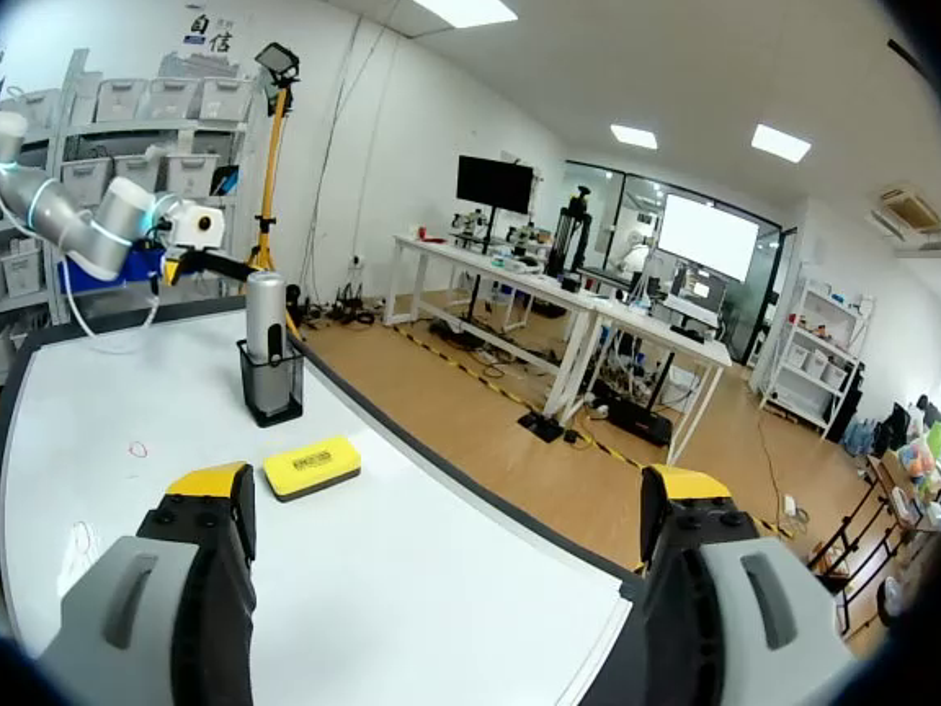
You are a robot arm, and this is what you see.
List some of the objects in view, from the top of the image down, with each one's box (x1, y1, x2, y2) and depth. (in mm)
- gray storage bin: [167, 154, 219, 198], 1232 mm
- black monitor: [456, 155, 534, 214], 2374 mm
- white projection screen: [658, 194, 758, 281], 1458 mm
- black monitor: [671, 265, 727, 314], 1665 mm
- gray cylindrical bottle: [245, 271, 288, 363], 365 mm
- white desk: [557, 297, 732, 464], 1292 mm
- black mesh holder: [237, 340, 304, 428], 394 mm
- yellow whiteboard eraser: [263, 436, 361, 502], 313 mm

